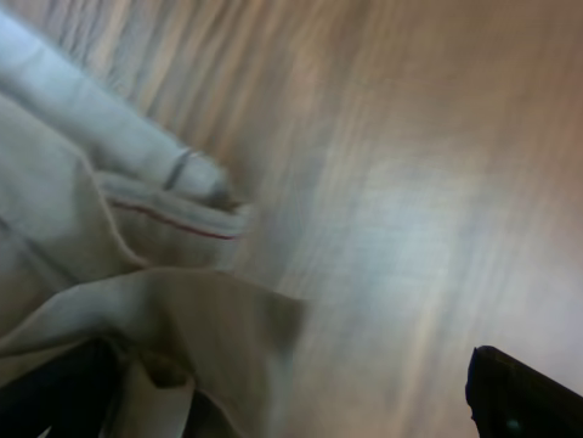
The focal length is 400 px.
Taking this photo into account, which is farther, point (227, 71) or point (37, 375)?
point (227, 71)

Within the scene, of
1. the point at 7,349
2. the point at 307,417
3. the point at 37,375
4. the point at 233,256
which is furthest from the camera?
the point at 307,417

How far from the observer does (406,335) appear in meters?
0.180

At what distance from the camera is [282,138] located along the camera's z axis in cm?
14.8

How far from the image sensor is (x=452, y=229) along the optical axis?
175 mm

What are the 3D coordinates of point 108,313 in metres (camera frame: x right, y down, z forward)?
(-0.050, 0.026, 0.108)

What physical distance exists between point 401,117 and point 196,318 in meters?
0.109

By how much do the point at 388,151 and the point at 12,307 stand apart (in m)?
0.139

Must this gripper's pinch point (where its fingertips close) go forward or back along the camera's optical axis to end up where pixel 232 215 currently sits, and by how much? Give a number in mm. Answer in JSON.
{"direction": "forward", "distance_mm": 46}

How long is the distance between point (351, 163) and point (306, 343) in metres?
0.078

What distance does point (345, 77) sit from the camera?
0.490 ft

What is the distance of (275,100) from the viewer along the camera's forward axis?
144 millimetres

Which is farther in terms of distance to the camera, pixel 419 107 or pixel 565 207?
pixel 565 207

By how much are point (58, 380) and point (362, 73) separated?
0.445ft

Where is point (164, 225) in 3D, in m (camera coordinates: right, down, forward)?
(-0.042, 0.002, 0.130)

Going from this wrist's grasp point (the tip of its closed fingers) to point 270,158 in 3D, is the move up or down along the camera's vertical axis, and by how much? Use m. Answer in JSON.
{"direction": "up", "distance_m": 0.056}

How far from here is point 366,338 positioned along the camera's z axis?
6.90 inches

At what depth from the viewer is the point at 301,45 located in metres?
0.143

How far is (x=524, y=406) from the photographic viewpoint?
7.3cm

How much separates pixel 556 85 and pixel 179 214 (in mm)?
174

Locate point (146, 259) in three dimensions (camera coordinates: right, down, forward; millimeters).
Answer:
(-48, 13, 129)

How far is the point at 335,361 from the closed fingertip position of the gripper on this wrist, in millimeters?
86

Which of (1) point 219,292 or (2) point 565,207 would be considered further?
(2) point 565,207

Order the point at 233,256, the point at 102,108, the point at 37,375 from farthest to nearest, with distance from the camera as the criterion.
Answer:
the point at 233,256 > the point at 102,108 > the point at 37,375

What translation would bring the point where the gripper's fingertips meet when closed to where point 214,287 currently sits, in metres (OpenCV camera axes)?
(-0.024, -0.013, 0.028)

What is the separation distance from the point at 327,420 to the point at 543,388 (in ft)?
0.423

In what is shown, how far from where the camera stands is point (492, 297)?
0.190 meters
